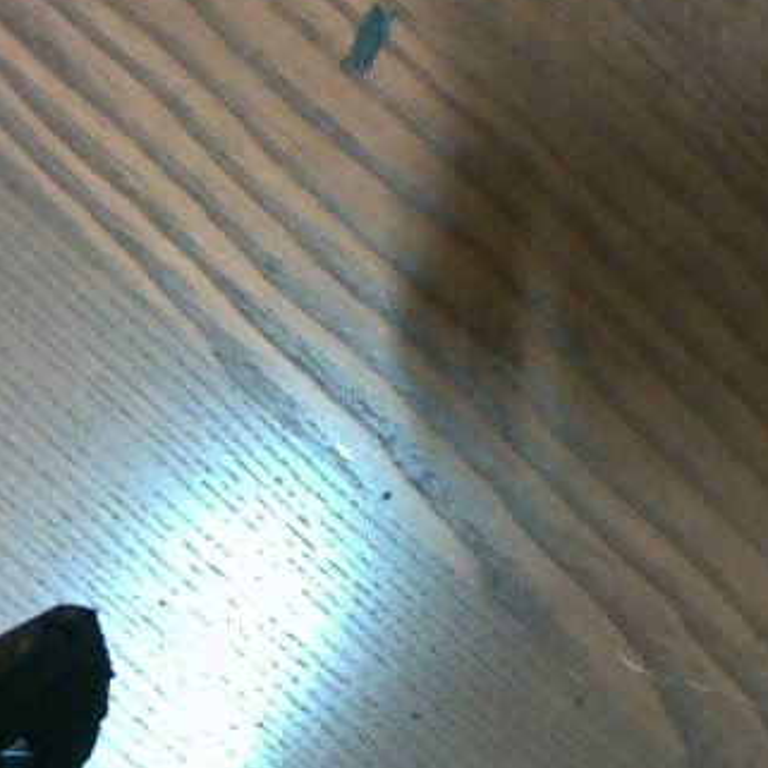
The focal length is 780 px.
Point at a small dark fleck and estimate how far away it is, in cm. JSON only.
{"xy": [376, 20], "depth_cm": 16.3}
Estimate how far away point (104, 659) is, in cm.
10.0
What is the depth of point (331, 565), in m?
0.180
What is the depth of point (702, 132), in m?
0.163
